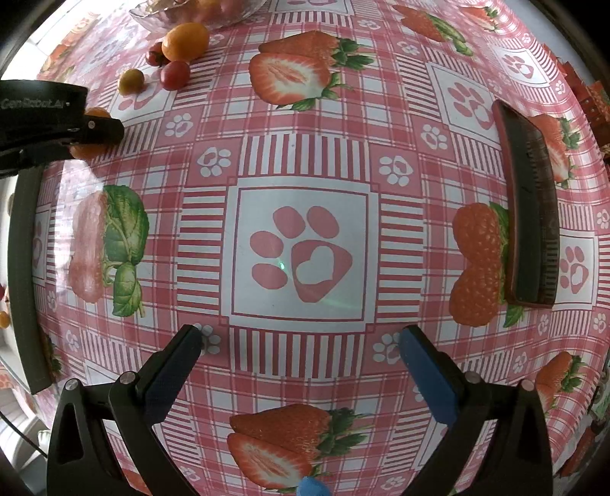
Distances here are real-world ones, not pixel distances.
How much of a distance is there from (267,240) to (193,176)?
0.062 m

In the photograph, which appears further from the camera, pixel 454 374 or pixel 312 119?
pixel 312 119

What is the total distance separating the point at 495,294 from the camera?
0.125 metres

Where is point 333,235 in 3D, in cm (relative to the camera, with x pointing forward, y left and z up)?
(12.6, -1.8, 1.3)

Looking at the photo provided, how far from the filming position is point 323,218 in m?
0.126

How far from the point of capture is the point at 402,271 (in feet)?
0.413

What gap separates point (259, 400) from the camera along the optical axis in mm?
123

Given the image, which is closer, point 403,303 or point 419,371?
point 419,371

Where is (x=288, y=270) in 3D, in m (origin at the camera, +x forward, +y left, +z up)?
(0.125, 0.006, -0.005)

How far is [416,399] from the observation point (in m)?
0.124

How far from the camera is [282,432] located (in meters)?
0.122

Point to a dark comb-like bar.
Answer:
[530,206]

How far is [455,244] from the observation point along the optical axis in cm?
12.7

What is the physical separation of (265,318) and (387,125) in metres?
0.142

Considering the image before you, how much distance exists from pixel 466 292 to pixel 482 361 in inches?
2.40

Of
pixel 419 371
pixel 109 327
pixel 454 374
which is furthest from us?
pixel 109 327

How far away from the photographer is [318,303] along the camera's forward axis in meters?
0.125

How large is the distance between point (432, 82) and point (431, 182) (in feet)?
0.331
